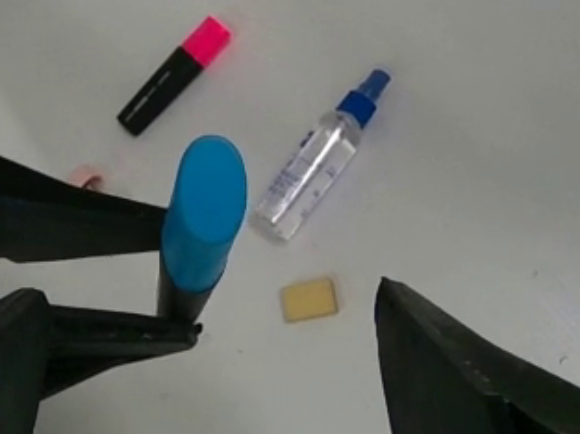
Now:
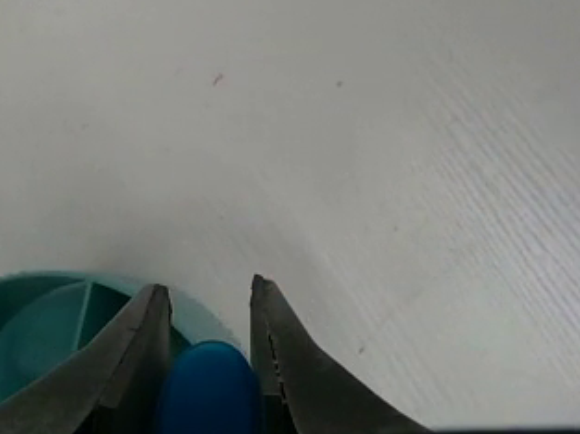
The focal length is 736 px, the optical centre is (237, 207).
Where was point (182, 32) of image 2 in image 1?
[524, 318]
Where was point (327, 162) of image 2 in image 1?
out of view
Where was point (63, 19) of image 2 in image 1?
hidden
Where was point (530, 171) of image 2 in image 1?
out of view
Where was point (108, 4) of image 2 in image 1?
[453, 294]
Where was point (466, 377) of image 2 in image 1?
out of view
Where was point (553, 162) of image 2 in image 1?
out of view
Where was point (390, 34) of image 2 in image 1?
out of view
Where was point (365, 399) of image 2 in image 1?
on the gripper
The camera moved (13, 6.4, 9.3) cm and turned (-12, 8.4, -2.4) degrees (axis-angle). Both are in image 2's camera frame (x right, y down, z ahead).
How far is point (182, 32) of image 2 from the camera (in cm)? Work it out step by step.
Match in image 1: (524, 318)
Lens distortion: small
Without the rotation = (524, 318) rotated by (12, -8.4, 2.4) degrees = (402, 170)
Disparity in x = 402 - 182 = 220 px
Pixels from centre = 402 - 237 = 165 px
Depth = (focal length * move right - pixels from centre * move ahead) / disparity = (736 * 13 - 165 * 9.3) / 220 = (9568 - 1534.5) / 220 = 8033.5 / 220 = 36.5 cm
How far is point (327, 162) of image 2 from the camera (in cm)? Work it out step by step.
Match in image 1: out of view, so can't triangulate
Depth ≈ 34.4 cm
